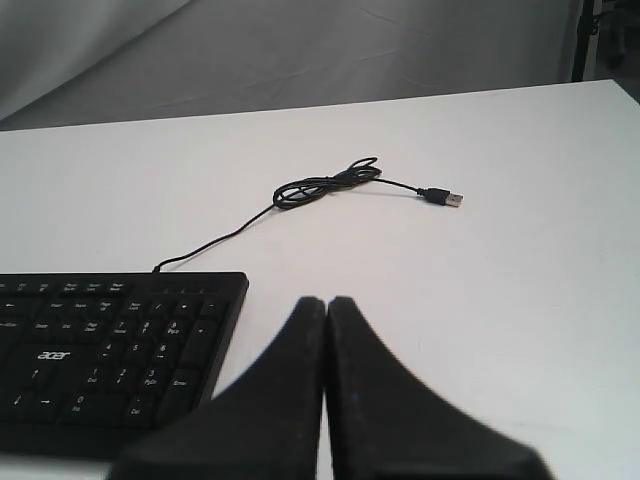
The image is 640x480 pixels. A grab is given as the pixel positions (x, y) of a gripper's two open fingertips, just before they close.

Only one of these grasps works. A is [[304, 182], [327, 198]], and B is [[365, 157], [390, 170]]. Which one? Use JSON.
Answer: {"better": "A", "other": "slips"}

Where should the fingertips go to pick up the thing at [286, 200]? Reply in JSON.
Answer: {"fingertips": [[298, 177], [335, 203]]}

